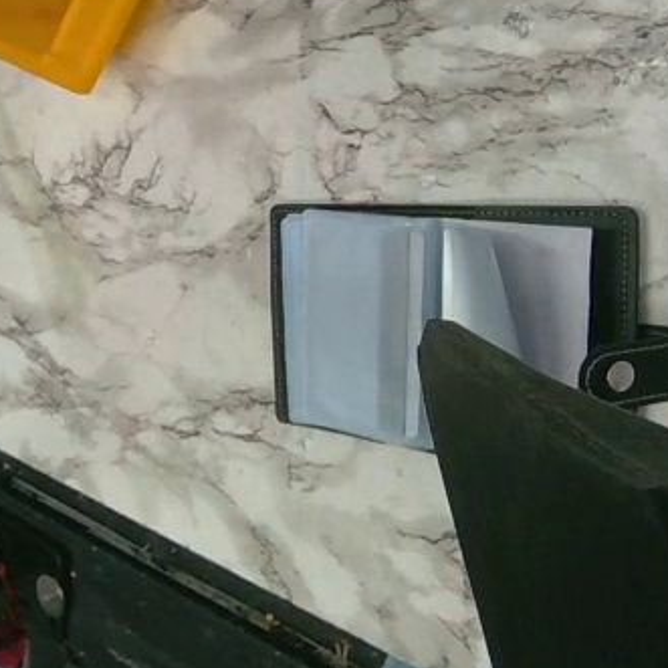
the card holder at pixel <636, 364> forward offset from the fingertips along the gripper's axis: 46 millimeters.
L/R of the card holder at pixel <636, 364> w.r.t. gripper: Right.
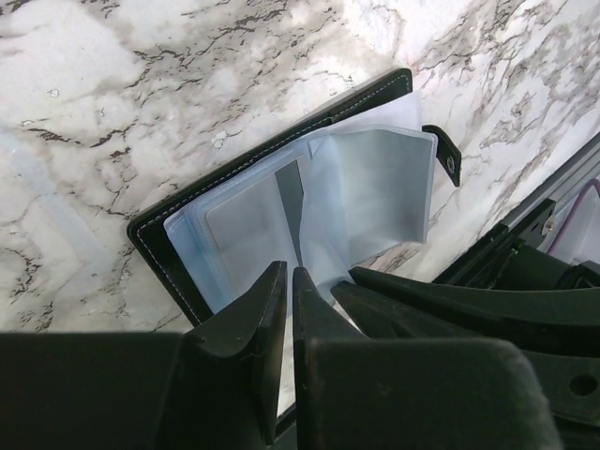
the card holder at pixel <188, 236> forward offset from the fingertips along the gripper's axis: 15 millimeters.
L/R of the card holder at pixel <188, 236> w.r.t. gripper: Left.
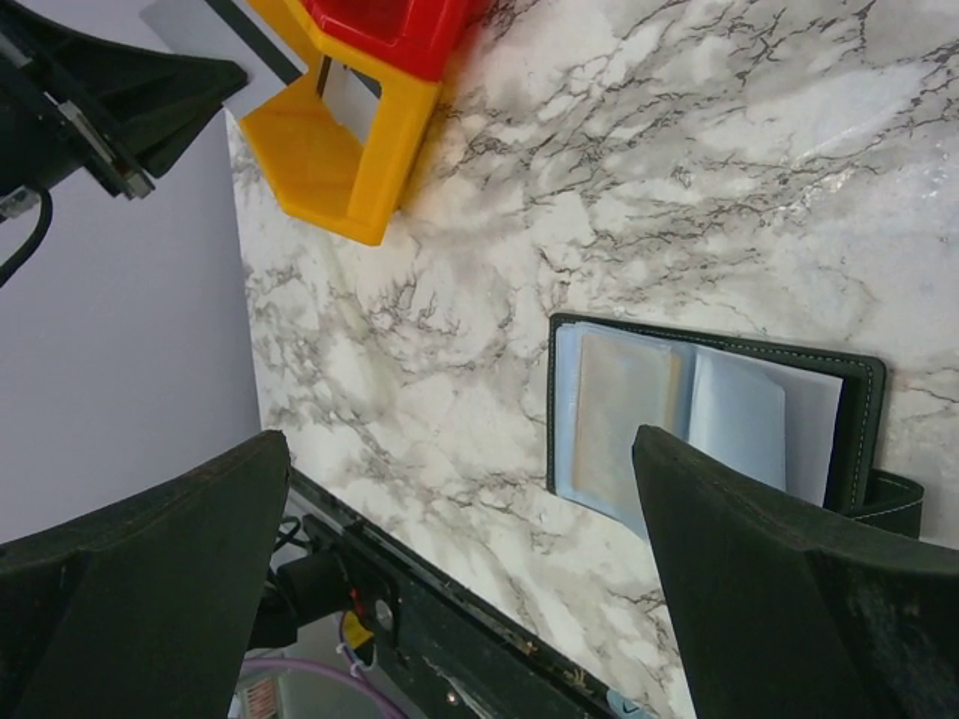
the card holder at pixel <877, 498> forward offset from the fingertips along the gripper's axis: 14 millimeters.
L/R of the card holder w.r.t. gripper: Right.
